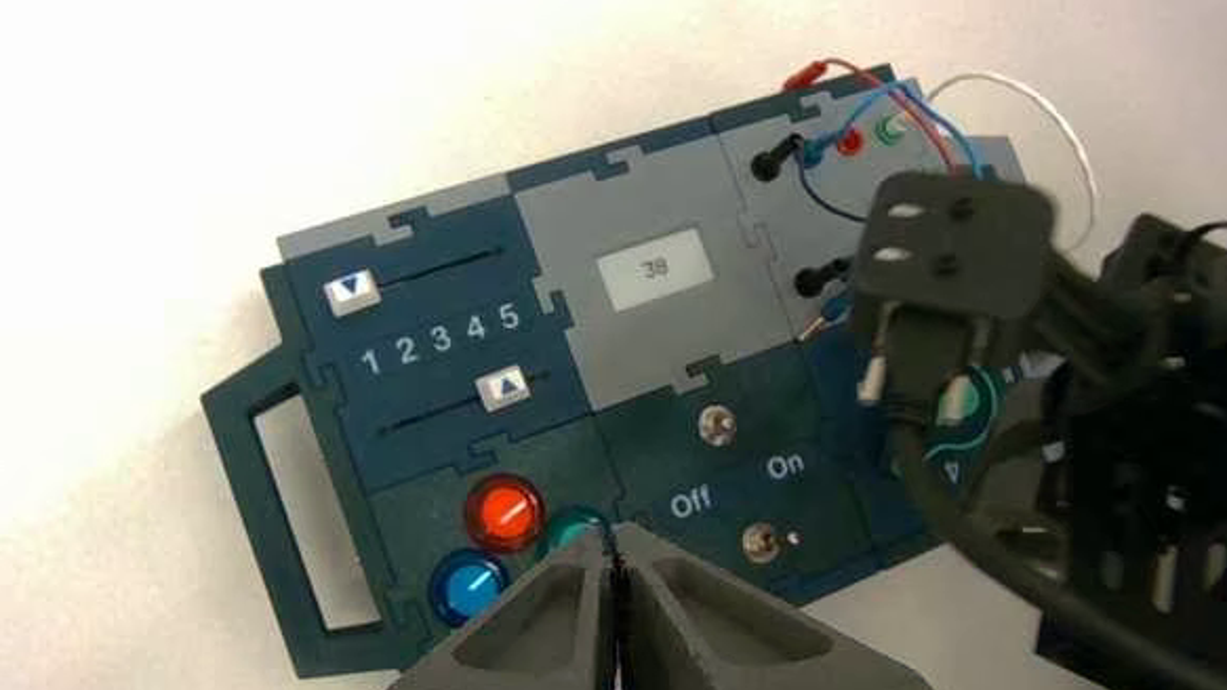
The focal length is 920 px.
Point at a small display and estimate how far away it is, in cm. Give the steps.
Position in the image: (653, 272)
Endpoints: (605, 286), (705, 253)
Apparent size = √((705 - 605)² + (286 - 253)²) = 105 px
Physical size ≈ 4.8 cm
Depth = focal length × physical size / apparent size = 920 × 4.8 / 105 = 42.1 cm
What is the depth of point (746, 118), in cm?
41.6
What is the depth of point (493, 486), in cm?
36.7
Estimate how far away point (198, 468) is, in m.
0.431
